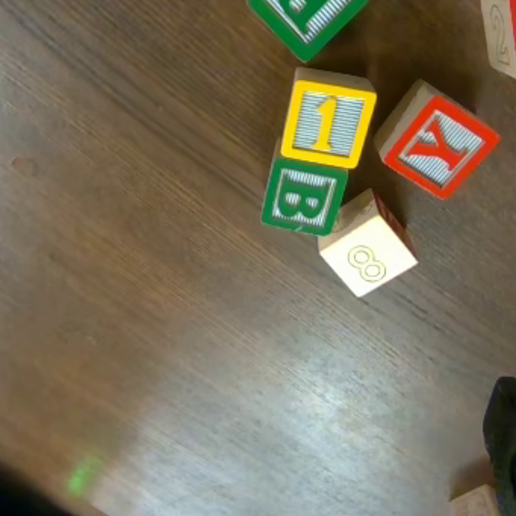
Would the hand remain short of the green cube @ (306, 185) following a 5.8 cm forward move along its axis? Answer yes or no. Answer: yes
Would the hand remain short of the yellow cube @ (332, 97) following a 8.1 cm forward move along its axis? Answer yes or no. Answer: yes
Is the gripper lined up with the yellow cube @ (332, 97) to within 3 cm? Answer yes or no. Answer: no
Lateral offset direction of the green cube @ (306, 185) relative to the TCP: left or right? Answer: right
